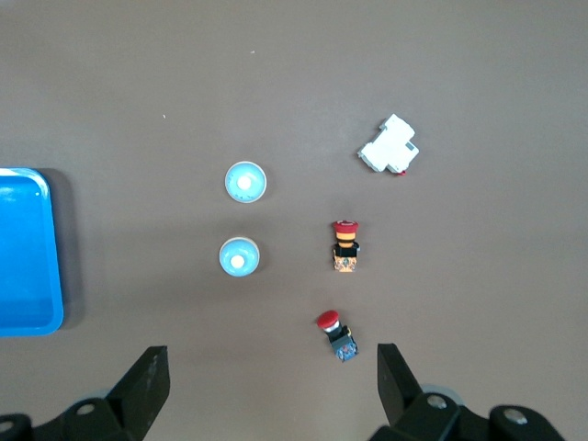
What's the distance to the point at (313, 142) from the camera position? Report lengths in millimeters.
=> Roughly 555 mm from the viewpoint.
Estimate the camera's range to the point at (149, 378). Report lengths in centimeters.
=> Depth: 13.0 cm.
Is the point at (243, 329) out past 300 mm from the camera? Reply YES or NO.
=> YES
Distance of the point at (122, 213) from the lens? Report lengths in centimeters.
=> That's 56.5 cm.
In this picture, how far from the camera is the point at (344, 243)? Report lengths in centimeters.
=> 55.1 cm, roughly.
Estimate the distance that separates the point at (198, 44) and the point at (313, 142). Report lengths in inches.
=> Somewhere around 9.0 in.
